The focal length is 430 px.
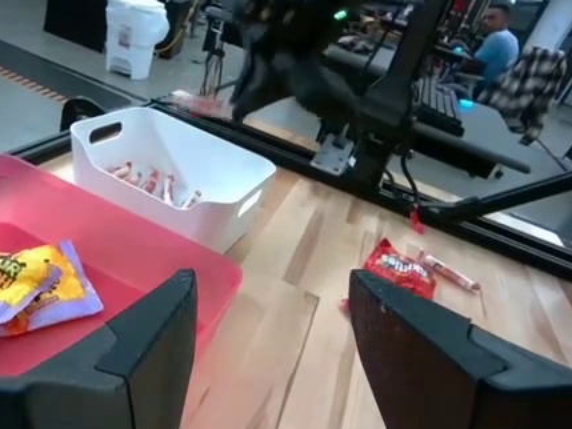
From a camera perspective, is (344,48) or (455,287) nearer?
(455,287)

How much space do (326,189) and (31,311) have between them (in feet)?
1.53

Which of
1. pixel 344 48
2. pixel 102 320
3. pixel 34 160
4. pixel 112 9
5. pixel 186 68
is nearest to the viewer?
pixel 102 320

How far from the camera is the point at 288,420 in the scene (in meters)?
0.31

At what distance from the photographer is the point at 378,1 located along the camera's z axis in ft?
1.18

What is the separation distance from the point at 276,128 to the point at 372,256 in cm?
36.4

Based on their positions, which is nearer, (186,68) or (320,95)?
(320,95)

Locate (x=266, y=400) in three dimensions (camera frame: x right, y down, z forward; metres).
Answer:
(-0.015, 0.137, 0.320)

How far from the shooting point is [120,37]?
3424mm

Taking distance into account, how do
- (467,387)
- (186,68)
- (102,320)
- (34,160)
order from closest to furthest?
(467,387)
(102,320)
(34,160)
(186,68)

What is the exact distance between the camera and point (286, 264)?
0.48 meters

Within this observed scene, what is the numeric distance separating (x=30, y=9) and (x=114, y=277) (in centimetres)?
537.0

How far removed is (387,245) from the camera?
21.94 inches

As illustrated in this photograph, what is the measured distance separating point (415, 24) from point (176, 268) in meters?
0.45

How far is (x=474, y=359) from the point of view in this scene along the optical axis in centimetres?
6.7

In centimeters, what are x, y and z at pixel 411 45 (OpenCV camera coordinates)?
(16.3, -22.2, 58.6)

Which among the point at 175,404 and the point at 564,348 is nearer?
the point at 175,404

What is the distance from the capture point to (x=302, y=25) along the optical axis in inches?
13.77

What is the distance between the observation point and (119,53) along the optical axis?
3.49 metres

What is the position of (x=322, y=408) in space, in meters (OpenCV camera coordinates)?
(0.026, 0.147, 0.331)

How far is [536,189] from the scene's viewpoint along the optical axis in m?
0.63

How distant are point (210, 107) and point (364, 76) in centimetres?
35.6

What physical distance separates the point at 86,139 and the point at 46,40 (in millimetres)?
4152
